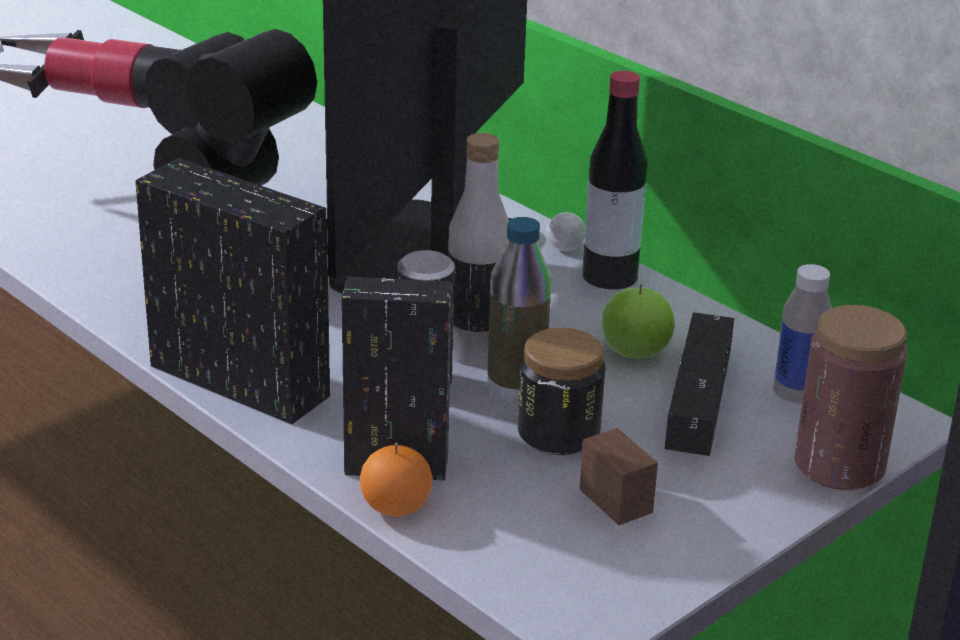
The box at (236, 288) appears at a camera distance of 5.2 feet.
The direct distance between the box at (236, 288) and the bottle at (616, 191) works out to 1.4 feet.
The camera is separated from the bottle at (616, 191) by 5.9 feet.
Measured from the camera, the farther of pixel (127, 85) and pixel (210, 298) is pixel (127, 85).
